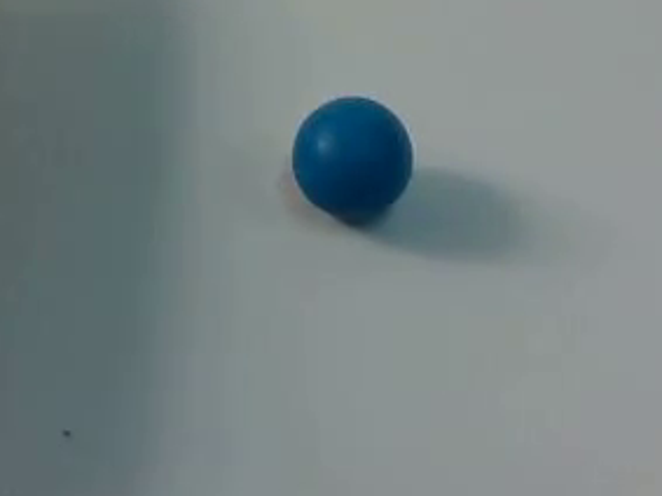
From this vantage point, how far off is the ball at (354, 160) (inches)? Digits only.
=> 19.2
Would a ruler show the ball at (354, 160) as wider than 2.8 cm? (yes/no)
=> yes
